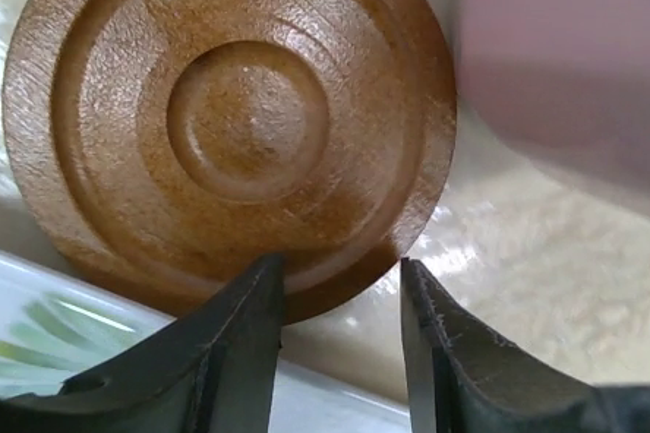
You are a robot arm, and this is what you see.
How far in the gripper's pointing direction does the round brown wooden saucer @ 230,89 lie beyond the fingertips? 3.1cm
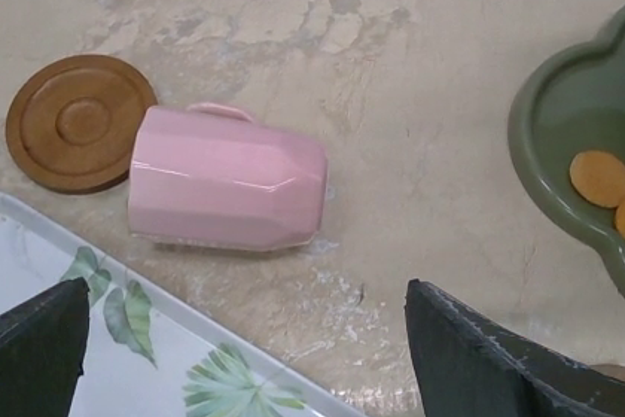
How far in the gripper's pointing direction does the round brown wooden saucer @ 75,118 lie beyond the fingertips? 24.2cm
